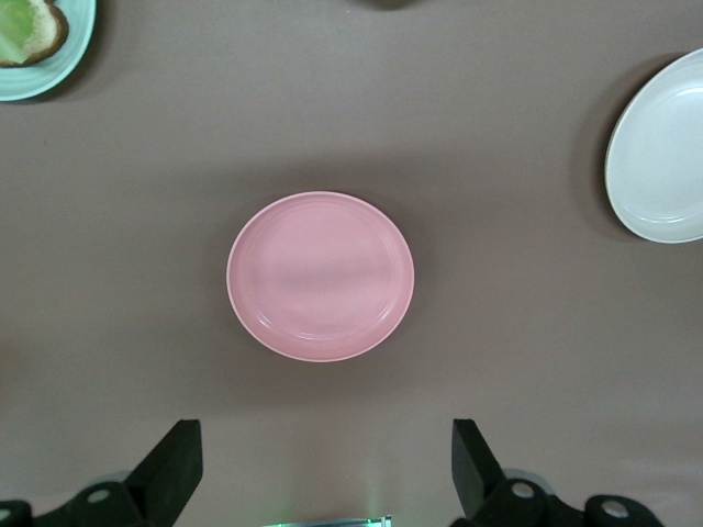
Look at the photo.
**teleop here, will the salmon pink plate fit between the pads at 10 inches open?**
yes

